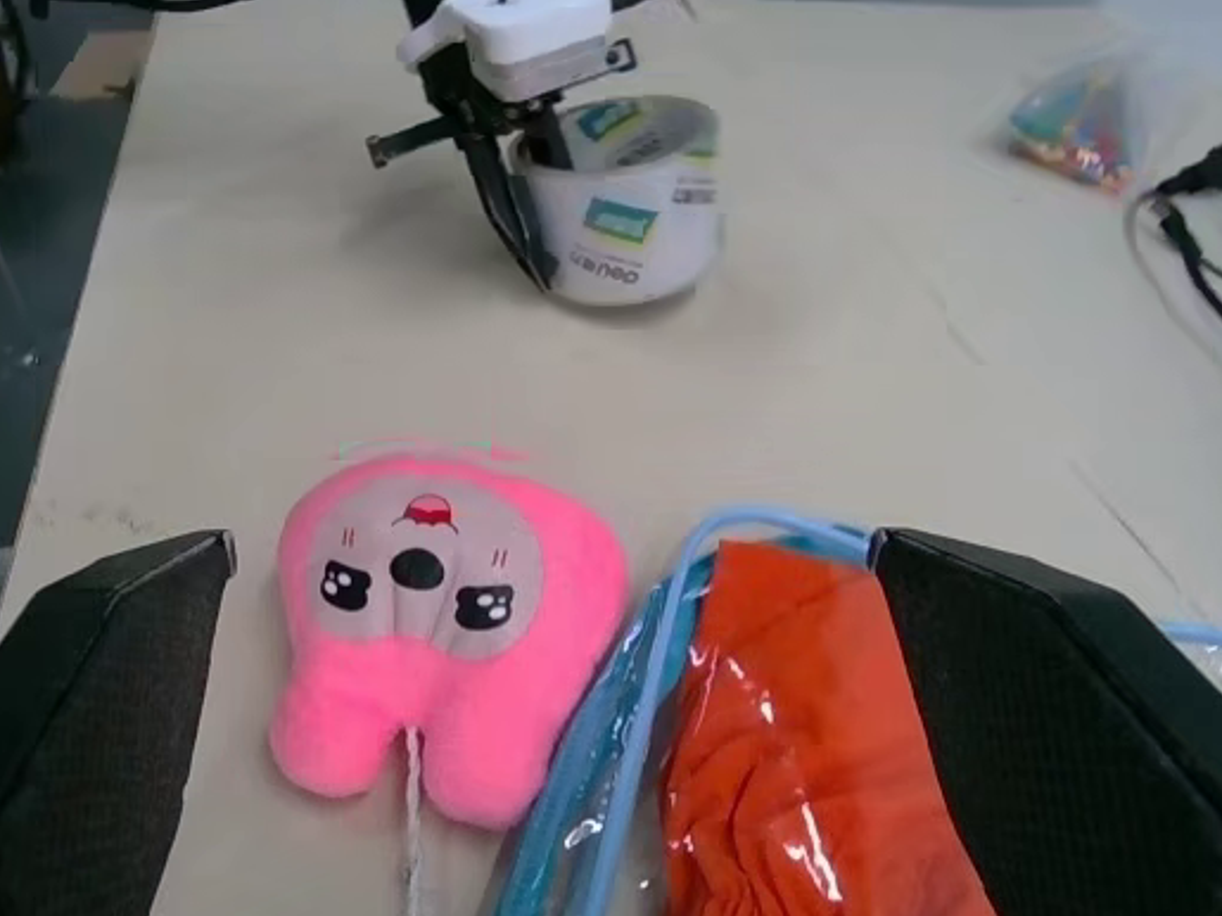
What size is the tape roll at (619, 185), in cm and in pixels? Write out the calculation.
Real size ≈ 8.7 cm
Opposite edges: (610, 100), (632, 303)
Size in the image = √((632 - 610)² + (303 - 100)²) = 204 px
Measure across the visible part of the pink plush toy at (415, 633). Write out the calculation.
Real size ≈ 8.2 cm
Opposite edges: (284, 608), (594, 668)
Size in the image = √((594 - 284)² + (668 - 608)²) = 316 px
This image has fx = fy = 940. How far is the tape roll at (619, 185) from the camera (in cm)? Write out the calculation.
Depth = focal length × real size / size in the image = 940 × 8.7 / 204 = 40.1 cm
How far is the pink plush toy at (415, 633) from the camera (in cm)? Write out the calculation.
Depth = focal length × real size / size in the image = 940 × 8.2 / 316 = 24.4 cm
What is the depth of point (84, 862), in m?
0.065
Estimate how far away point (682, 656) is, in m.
0.247
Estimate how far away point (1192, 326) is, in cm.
43.3
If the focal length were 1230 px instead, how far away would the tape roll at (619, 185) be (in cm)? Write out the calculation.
Depth = focal length × real size / size in the image = 1230 × 8.7 / 204 = 52.5 cm
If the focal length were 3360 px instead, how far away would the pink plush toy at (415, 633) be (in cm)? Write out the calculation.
Depth = focal length × real size / size in the image = 3360 × 8.2 / 316 = 87.2 cm
